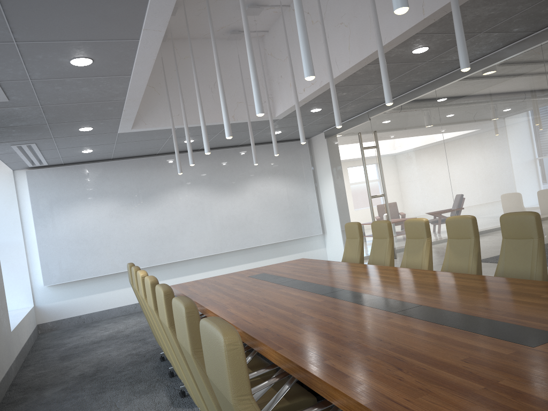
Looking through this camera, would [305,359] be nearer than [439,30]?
Yes

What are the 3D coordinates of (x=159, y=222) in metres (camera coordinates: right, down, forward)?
(-2.63, 0.40, 10.86)

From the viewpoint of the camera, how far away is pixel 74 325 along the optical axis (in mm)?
10276

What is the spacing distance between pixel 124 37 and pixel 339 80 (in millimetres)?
3516

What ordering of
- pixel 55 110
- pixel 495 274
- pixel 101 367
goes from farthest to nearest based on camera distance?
pixel 101 367
pixel 55 110
pixel 495 274

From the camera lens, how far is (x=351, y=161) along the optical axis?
1068 centimetres

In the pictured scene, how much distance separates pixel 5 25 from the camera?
11.7ft

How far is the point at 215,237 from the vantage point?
37.1ft

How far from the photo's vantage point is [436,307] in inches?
140

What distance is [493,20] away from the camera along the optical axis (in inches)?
209

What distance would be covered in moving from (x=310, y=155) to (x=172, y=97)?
5220 mm

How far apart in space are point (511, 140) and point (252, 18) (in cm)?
446

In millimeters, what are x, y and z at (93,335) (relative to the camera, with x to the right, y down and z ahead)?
(-3405, 2454, 8973)

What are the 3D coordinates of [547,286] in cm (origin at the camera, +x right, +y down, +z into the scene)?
(210, 62, 363)

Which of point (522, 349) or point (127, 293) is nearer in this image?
point (522, 349)

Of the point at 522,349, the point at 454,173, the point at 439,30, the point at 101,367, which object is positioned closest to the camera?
the point at 522,349

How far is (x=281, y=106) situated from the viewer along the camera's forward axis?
8.47 m

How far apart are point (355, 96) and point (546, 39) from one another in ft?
9.79

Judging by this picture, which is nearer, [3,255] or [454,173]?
[454,173]

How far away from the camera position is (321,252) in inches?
492

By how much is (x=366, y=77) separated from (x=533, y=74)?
217 cm

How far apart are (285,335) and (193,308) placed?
1.18 m

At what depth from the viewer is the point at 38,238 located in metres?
9.96
